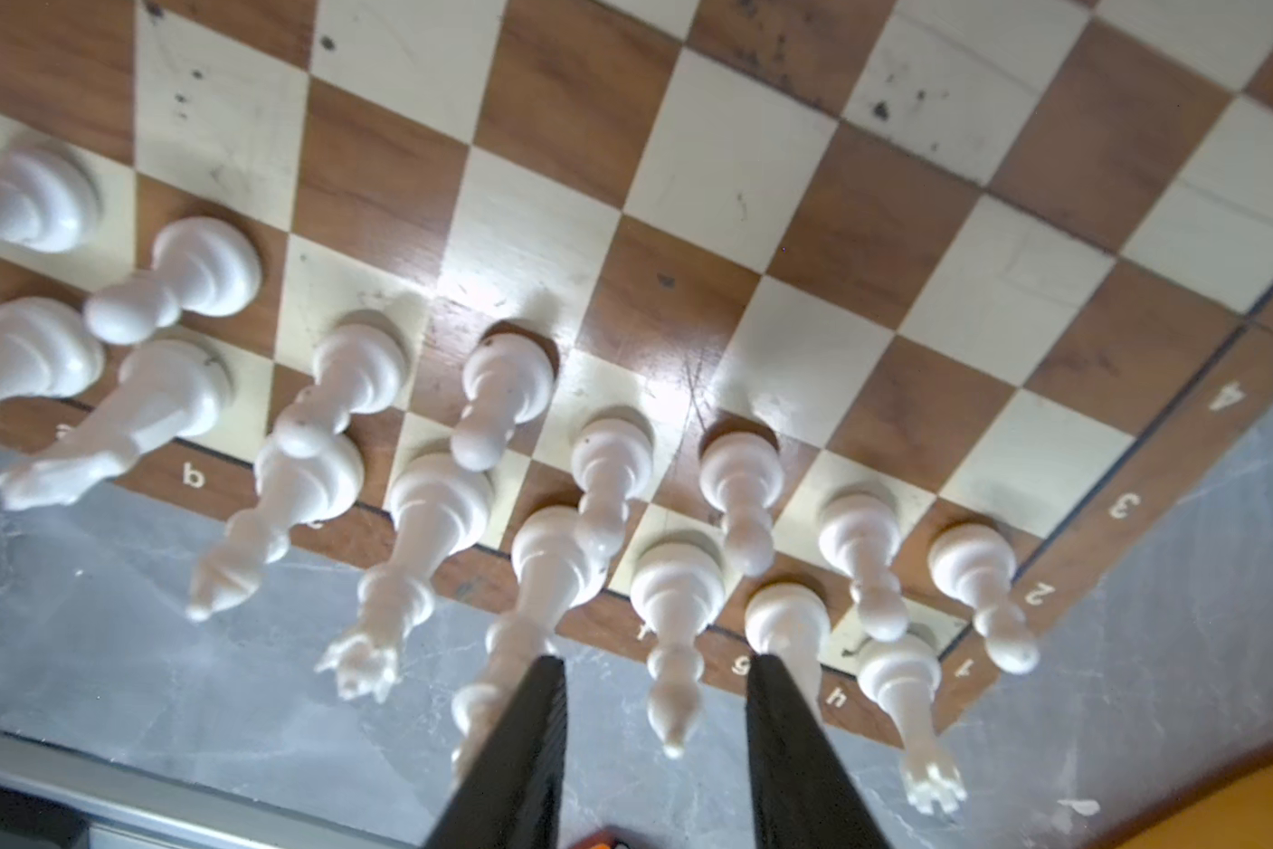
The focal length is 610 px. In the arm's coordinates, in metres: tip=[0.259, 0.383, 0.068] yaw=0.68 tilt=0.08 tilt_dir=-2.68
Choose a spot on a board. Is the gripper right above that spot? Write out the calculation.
Board: pixel (745, 94)
Spot straight below the gripper: (662, 519)
Error right in the image ≈ 0.012 m
Error up in the image ≈ 0.077 m
Image right, in the arm's axes = (cos(yaw), sin(yaw)) = (cos(0.68), sin(0.68)) = (0.778, 0.629)
Image up, in the arm's axes = (-sin(yaw), cos(yaw)) = (-0.629, 0.778)
Move = error right × image right + error up × image up = 0.012 × (0.778, 0.629) + 0.077 × (-0.629, 0.778) = (-0.039, 0.067) m
Target = tip + move = (0.259, 0.383) + (-0.039, 0.067) = (0.220, 0.450) m
Distance to move = √((-0.039)² + 0.067²) = 0.078 m
Lined up (within 0.02 m)? 0.078 ≥ 0.02, so no
